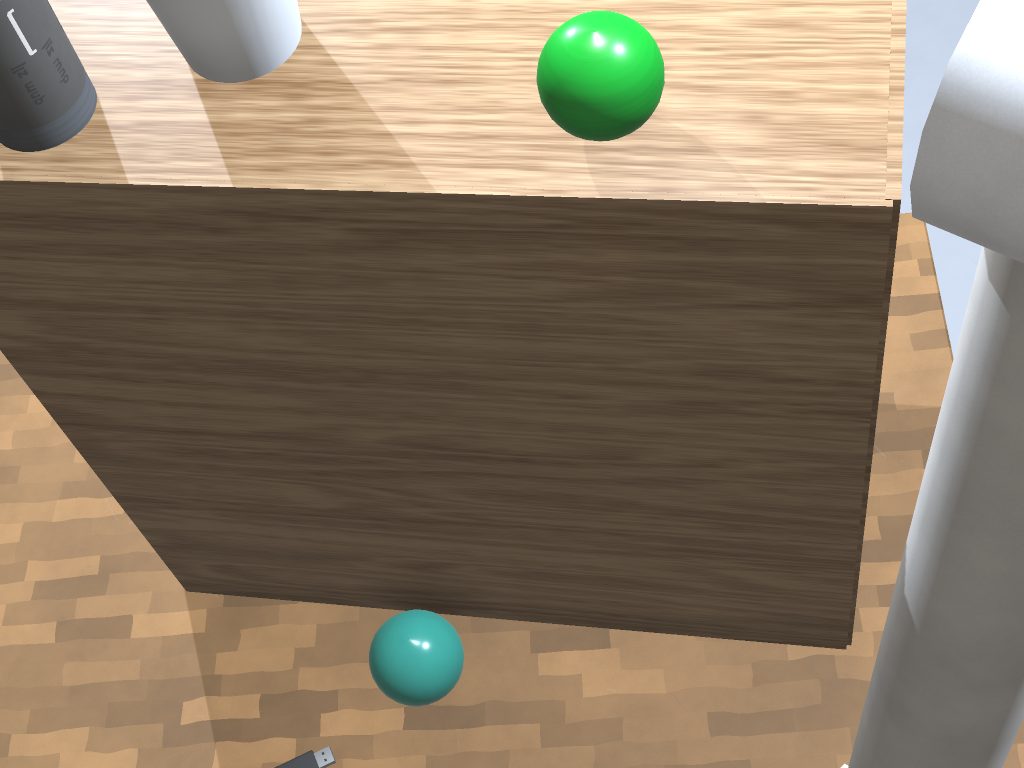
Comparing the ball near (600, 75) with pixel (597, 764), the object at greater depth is pixel (597, 764).
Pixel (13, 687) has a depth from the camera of 112.4 cm.
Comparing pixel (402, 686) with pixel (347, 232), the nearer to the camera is pixel (347, 232).
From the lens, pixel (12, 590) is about 116.9 cm away.
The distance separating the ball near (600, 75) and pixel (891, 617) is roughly 25.9 cm.
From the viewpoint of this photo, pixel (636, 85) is 64.4 cm away.
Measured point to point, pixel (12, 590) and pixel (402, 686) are 34.9 cm apart.
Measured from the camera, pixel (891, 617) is 63.1 cm away.
